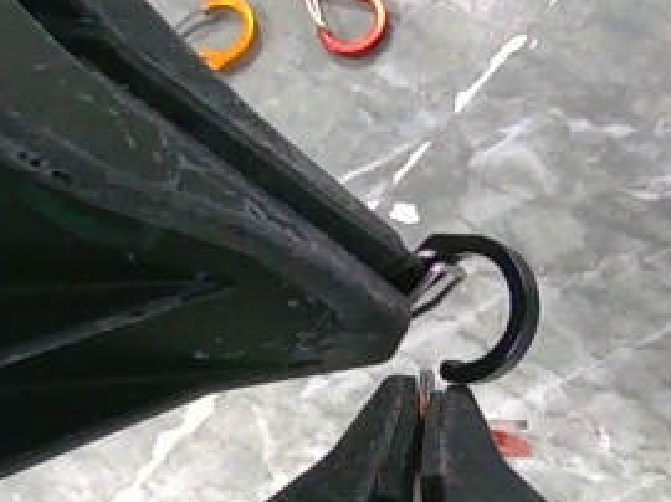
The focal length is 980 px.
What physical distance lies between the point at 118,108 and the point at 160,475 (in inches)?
8.37

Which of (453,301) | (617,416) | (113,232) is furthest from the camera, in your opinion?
(453,301)

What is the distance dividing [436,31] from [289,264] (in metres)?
0.190

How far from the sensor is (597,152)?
272 mm

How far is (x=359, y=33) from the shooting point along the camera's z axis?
0.304m

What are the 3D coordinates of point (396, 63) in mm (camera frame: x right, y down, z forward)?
(19, -57, 298)

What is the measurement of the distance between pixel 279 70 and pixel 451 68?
0.178 feet

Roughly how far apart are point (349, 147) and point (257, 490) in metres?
0.104

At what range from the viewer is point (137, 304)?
0.394 ft

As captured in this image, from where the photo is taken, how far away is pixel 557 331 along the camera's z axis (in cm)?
26.5

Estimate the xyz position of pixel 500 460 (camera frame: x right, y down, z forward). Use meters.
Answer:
(0.018, 0.023, 0.107)

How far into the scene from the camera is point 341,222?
0.136m

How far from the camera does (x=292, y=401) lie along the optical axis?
286 millimetres

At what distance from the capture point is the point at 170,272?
0.393ft

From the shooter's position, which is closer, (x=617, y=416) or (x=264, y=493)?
(x=617, y=416)

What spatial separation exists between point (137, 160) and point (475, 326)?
186 mm

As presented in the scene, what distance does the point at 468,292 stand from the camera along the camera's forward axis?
0.905ft

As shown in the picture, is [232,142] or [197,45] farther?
[197,45]

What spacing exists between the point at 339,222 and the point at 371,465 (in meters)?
0.041

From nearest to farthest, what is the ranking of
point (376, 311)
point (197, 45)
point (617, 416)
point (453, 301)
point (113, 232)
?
point (113, 232), point (376, 311), point (617, 416), point (453, 301), point (197, 45)

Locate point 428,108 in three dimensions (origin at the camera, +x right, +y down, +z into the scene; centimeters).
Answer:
(2.8, -4.2, 29.2)

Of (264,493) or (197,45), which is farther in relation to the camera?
(197,45)

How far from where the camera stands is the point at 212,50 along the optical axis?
0.319 meters
